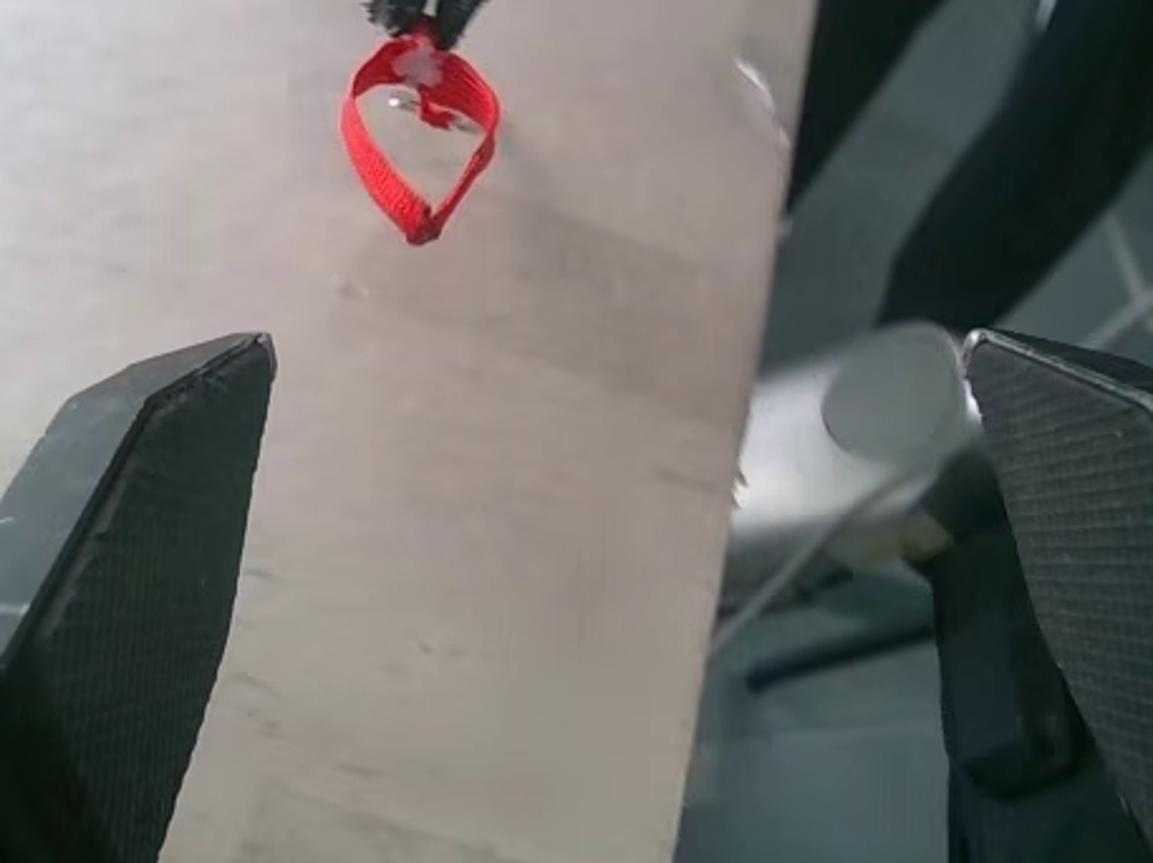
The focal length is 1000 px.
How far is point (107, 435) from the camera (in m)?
0.073
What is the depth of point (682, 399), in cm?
21.9
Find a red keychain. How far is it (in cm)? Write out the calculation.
Location: (447, 87)
Edges: (368, 191), (468, 64)
Span in pixels = sqrt((468 - 368)^2 + (191 - 64)^2) = 162 px
Physical span: about 3.8 cm
Depth = focal length * physical span / span in pixels = 1000 * 3.8 / 162 = 23.5 cm
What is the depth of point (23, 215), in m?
0.222
